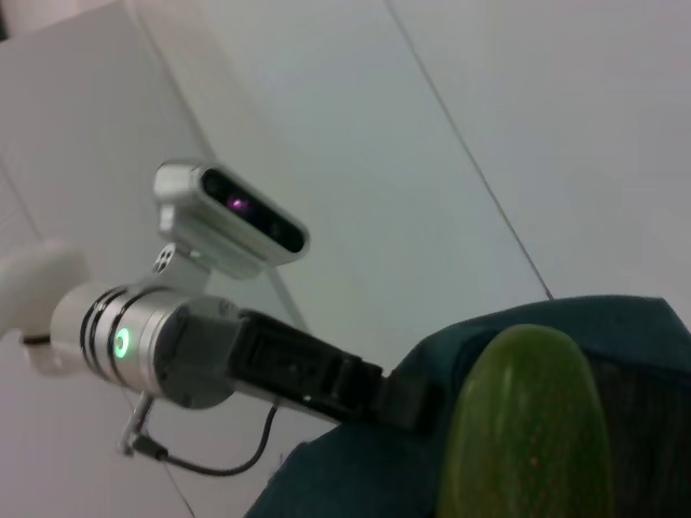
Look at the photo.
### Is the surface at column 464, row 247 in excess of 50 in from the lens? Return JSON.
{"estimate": false}

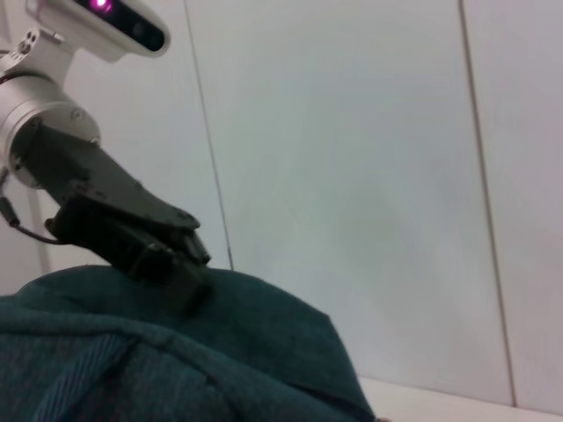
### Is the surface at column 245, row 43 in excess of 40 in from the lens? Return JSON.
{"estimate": false}

